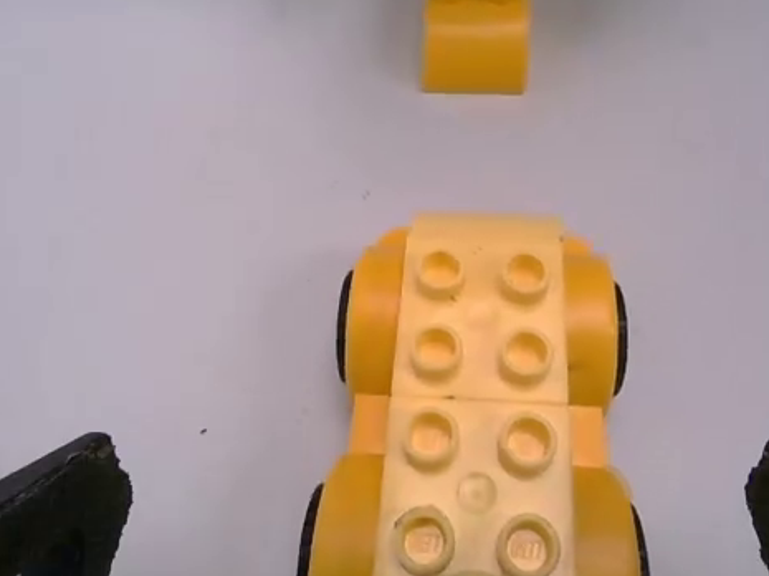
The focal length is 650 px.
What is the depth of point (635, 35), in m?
0.219
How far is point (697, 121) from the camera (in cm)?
19.8
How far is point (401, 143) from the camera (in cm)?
19.7
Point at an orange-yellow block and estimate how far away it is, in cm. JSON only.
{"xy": [475, 43], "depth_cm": 19.5}
